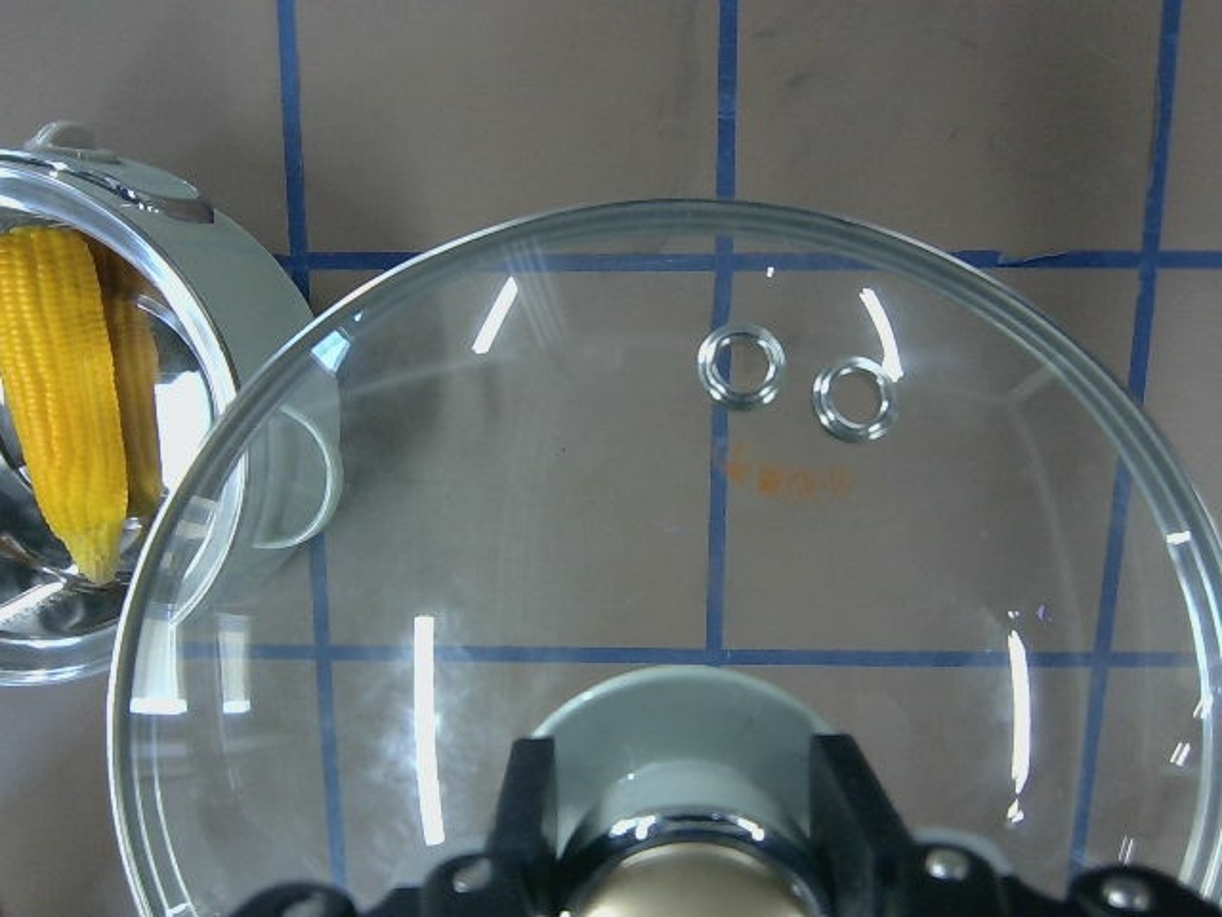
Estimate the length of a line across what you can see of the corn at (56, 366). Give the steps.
Physical span ~ 17.7 cm
Edge pixels: (38, 227), (83, 574)
Span in pixels = sqrt((83 - 38)**2 + (574 - 227)**2) = 350 px
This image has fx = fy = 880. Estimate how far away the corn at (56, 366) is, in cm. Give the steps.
Depth = focal length * physical span / span in pixels = 880 * 17.7 / 350 = 44.5 cm
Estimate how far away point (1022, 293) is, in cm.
49.9
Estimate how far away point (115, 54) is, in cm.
48.9
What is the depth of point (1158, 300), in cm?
49.7
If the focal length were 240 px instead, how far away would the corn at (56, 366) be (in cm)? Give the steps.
Depth = focal length * physical span / span in pixels = 240 * 17.7 / 350 = 12.1 cm
